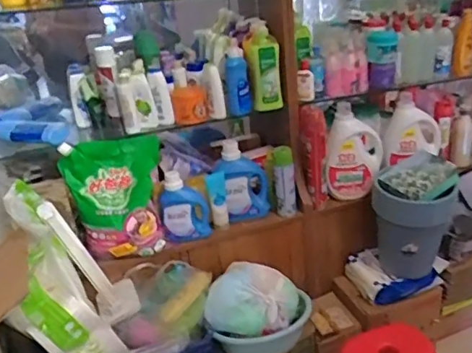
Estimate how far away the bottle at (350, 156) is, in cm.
186.1
